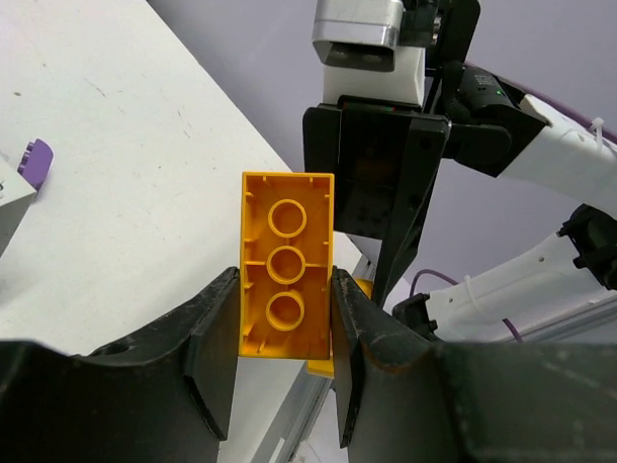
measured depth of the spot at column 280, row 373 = 507mm.
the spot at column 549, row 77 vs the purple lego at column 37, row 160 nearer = The purple lego at column 37, row 160.
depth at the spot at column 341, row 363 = 100mm.
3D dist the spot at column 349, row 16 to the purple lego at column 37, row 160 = 356mm.
